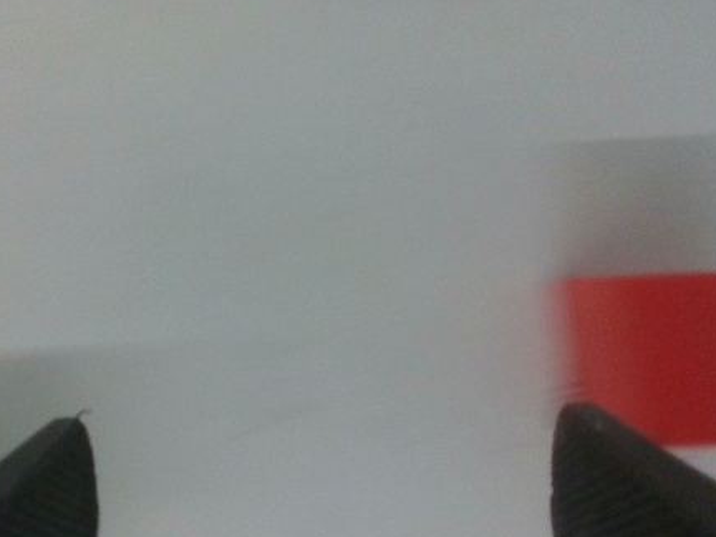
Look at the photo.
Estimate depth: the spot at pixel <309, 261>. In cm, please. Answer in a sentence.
The range from the camera to the spot at pixel <309, 261> is 26.1 cm.

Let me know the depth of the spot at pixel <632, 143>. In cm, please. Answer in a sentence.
From where the picture was taken, the spot at pixel <632, 143> is about 27.6 cm away.

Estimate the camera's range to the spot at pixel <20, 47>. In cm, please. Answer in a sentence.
The camera is separated from the spot at pixel <20, 47> by 25.0 cm.

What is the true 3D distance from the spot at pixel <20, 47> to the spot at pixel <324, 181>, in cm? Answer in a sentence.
A string stretched from the spot at pixel <20, 47> to the spot at pixel <324, 181> would measure 11.3 cm.

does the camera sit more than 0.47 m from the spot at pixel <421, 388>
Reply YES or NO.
NO

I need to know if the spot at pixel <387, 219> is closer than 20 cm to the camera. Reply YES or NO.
NO

